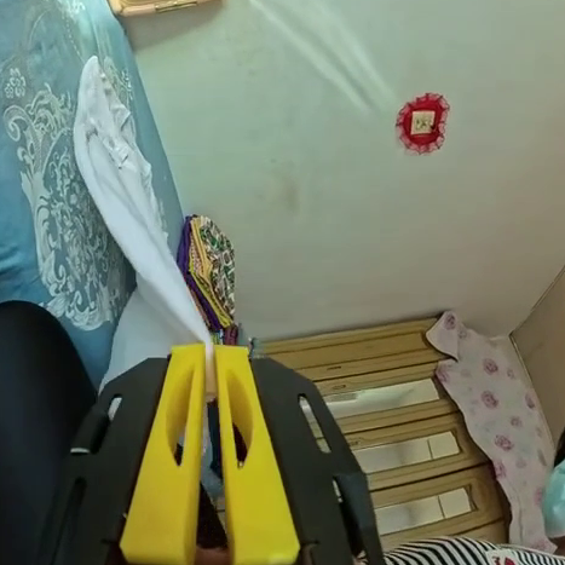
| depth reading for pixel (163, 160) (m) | 1.07 |
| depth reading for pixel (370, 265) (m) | 1.82 |
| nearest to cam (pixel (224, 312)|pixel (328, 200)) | pixel (224, 312) |
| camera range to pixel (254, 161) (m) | 1.26 |
